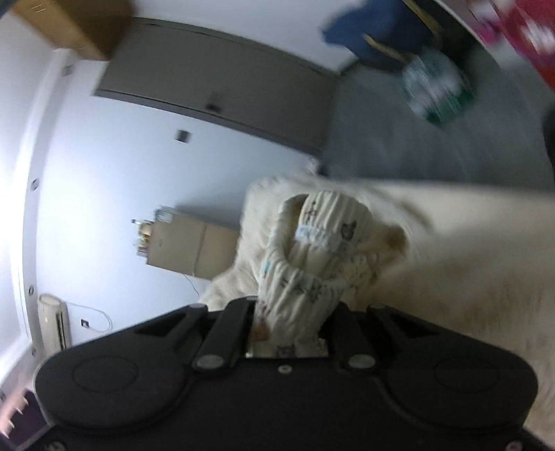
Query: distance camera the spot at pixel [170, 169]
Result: Approx. 183.8 cm
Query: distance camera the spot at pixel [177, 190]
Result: Approx. 188.5 cm
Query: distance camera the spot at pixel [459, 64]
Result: Approx. 72.3 cm
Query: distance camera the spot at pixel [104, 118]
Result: Approx. 160.1 cm
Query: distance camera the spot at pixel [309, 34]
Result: Approx. 148.9 cm
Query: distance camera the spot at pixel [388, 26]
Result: Approx. 65.3 cm
